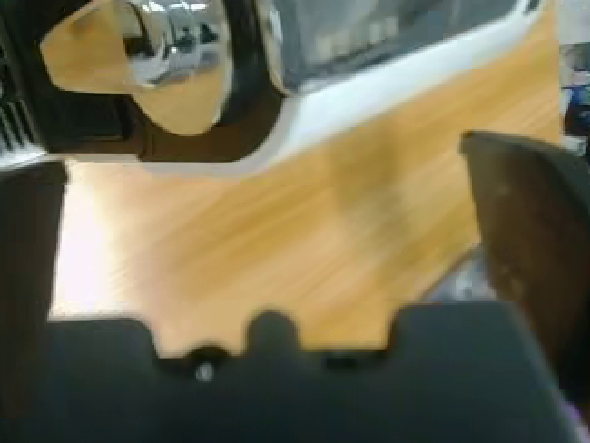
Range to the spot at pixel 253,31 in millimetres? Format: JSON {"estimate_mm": 150}
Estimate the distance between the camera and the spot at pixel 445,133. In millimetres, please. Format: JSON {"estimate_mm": 666}
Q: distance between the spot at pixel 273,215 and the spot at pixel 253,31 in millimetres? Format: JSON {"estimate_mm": 307}
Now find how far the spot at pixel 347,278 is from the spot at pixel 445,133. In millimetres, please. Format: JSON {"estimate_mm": 243}
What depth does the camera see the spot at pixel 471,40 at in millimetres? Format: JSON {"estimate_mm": 214}
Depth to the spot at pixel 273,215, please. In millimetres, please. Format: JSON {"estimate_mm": 453}
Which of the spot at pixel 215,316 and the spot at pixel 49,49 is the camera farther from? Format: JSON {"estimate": "spot at pixel 215,316"}
